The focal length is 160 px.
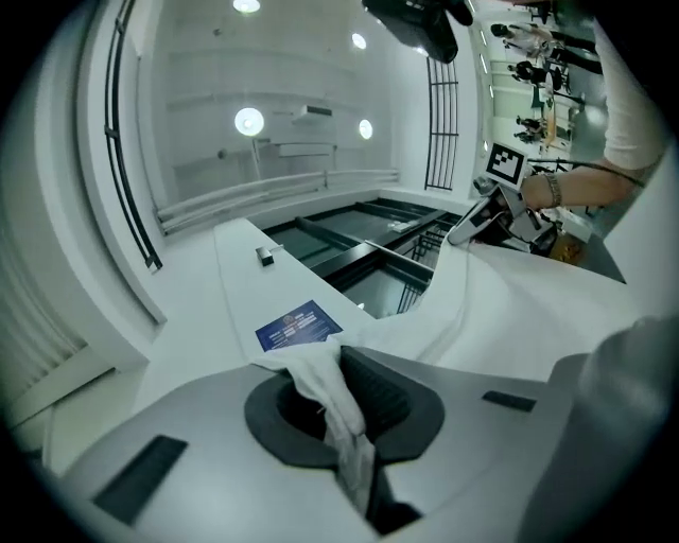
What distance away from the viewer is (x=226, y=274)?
1.033 m

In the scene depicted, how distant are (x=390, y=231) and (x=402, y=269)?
0.761 metres

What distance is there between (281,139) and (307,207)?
1.642 metres

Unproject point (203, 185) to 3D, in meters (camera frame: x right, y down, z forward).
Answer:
(-2.593, -1.610, 2.342)

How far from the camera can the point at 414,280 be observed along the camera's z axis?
4.909 ft

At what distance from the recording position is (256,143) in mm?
2530

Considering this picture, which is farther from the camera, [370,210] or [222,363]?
[370,210]

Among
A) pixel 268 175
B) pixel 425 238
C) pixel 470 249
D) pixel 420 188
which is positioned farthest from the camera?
pixel 420 188

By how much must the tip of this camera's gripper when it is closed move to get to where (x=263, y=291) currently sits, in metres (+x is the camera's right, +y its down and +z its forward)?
(-0.431, 0.075, 0.752)

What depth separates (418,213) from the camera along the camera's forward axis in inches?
135.90

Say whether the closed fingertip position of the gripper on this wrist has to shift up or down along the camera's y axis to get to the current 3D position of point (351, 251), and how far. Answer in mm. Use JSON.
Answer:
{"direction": "up", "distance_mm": 233}

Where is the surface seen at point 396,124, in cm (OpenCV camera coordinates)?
(190.9, -475.8, 407.3)

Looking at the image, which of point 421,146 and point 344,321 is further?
point 421,146

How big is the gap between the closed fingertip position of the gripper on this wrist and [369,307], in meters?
1.208

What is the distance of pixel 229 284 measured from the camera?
92.9 centimetres

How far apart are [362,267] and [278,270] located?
895 millimetres

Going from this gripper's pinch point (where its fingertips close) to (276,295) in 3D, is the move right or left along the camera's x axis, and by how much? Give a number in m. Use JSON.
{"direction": "left", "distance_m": 0.340}

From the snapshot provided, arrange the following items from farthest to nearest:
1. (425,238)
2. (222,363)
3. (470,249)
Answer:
(425,238), (222,363), (470,249)

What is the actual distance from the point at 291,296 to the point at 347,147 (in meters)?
4.580

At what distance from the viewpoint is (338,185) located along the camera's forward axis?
3.742 meters

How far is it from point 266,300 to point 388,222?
2.932 meters

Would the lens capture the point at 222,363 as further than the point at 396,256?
No

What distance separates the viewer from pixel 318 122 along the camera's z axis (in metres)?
3.041

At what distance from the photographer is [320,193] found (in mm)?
3465

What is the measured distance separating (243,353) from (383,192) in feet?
15.992

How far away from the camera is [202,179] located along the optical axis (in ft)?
7.542

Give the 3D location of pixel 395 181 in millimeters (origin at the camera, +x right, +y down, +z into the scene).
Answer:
(2021, -3091, 5141)
